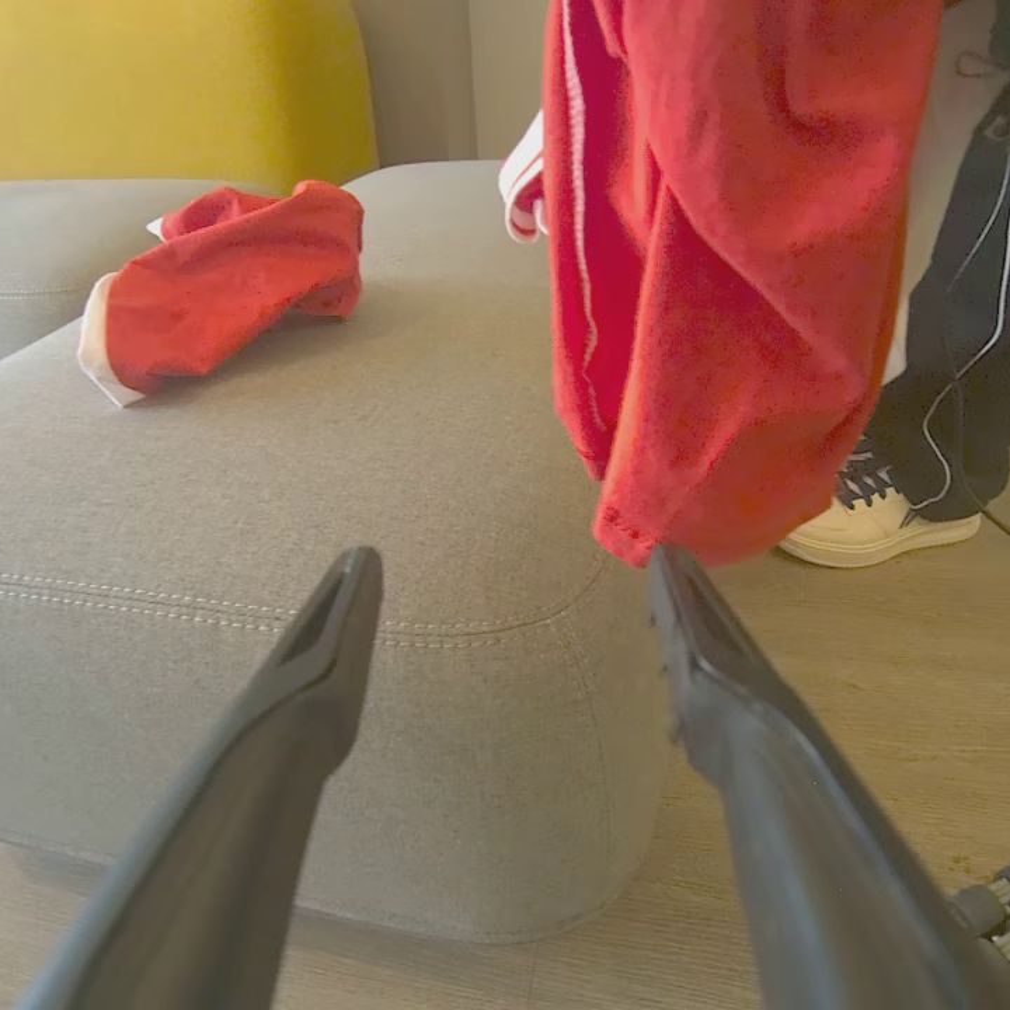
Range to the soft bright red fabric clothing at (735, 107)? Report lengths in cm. Roughly 13.5 centimeters.
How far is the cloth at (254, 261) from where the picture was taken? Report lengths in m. Roughly 0.444 meters.
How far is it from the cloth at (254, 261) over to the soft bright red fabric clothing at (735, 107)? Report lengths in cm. Roughly 38.6 centimeters.
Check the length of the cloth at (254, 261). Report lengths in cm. Roughly 18.7 centimeters.
